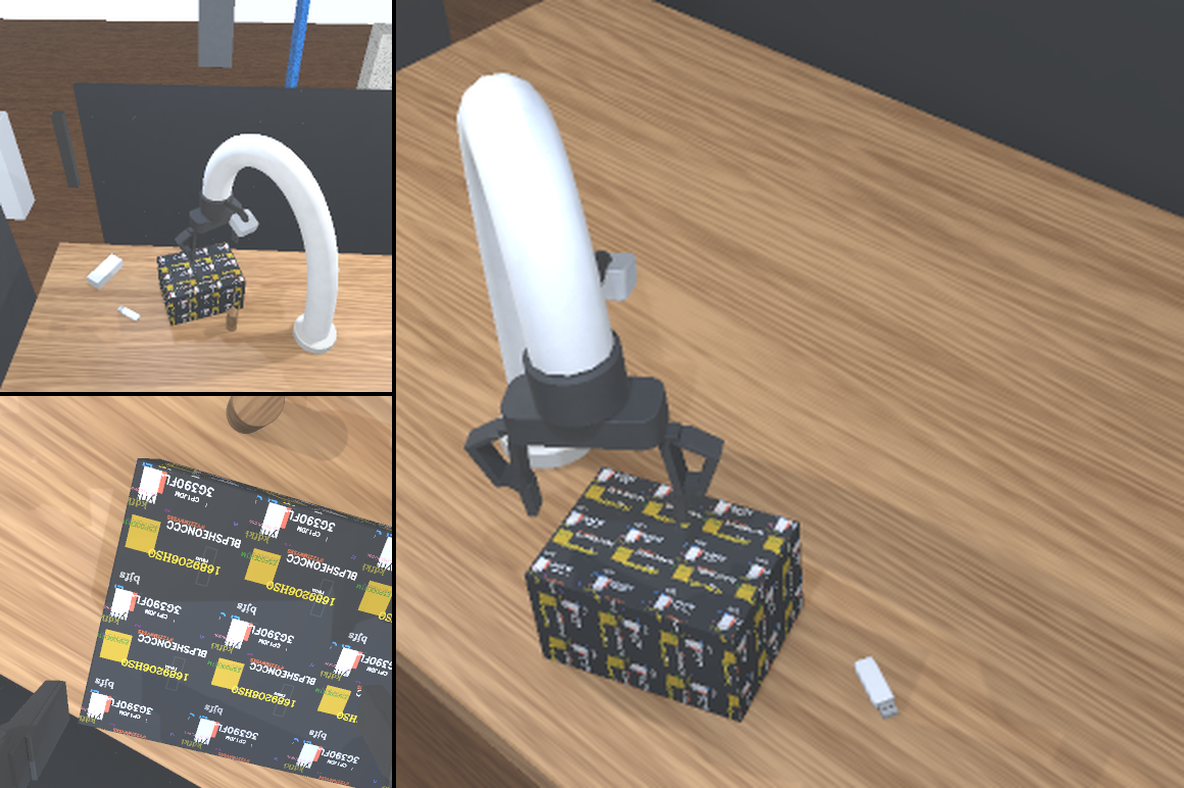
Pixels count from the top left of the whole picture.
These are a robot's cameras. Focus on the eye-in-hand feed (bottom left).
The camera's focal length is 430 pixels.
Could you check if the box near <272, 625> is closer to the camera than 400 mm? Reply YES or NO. YES.
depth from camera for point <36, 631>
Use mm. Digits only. 293
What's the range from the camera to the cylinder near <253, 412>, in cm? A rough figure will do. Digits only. 20
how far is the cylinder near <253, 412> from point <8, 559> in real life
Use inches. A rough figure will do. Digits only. 7
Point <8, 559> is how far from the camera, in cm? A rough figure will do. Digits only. 28
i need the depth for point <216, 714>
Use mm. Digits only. 198
